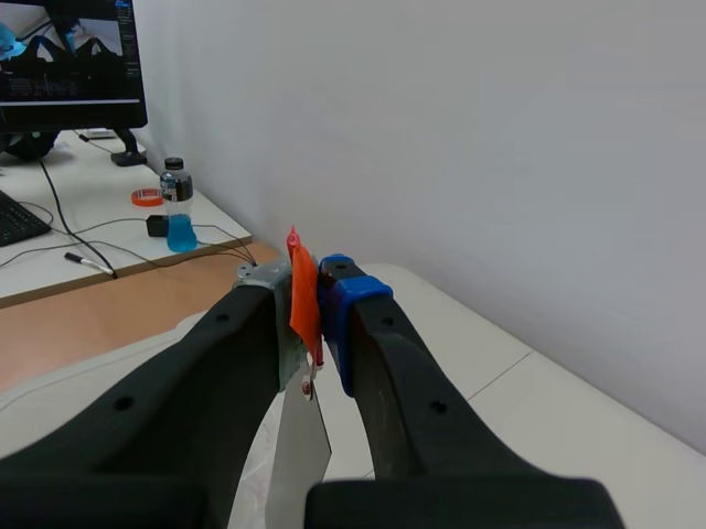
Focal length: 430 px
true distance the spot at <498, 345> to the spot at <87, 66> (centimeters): 125.0
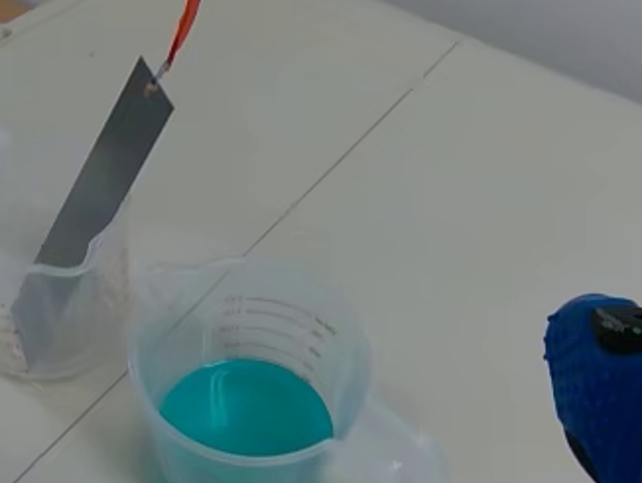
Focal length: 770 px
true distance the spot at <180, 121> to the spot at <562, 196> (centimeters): 25.6
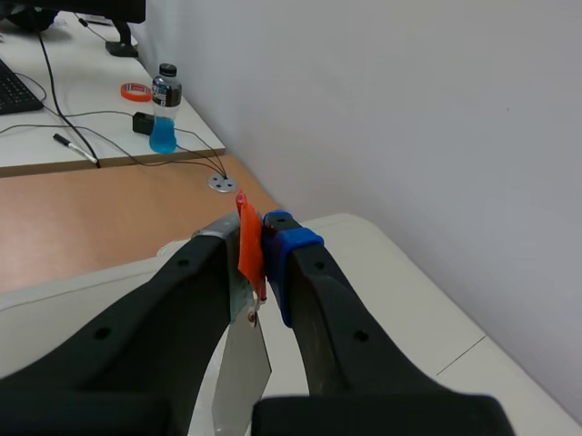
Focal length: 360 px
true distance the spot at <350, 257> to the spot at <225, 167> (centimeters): 55.9
